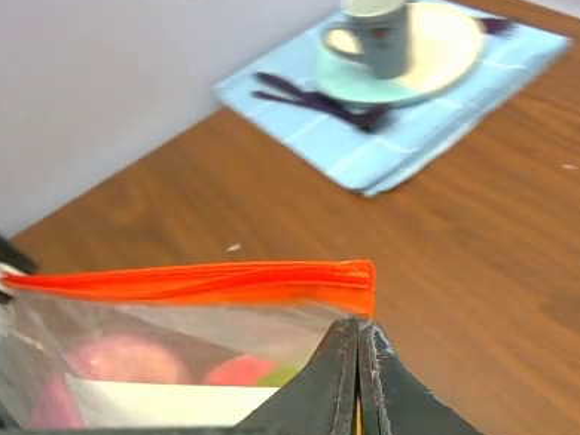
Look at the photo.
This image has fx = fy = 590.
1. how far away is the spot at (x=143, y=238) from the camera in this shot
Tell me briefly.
62.5 cm, roughly.
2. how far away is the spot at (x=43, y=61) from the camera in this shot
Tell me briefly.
66.4 cm, roughly.
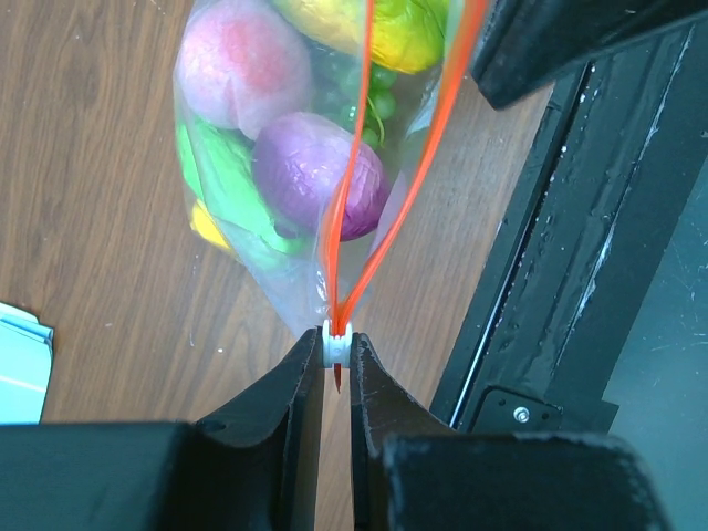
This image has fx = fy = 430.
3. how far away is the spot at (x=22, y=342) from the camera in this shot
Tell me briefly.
38.3 cm, roughly.
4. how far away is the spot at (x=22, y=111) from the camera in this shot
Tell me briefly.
35.9 cm, roughly.
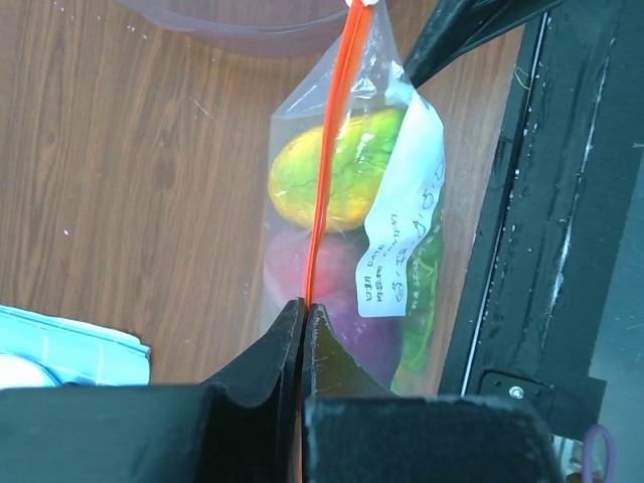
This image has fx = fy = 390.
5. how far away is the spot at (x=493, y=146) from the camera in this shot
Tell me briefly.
41.1 cm, roughly.
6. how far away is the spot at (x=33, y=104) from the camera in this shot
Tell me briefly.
50.6 cm, roughly.
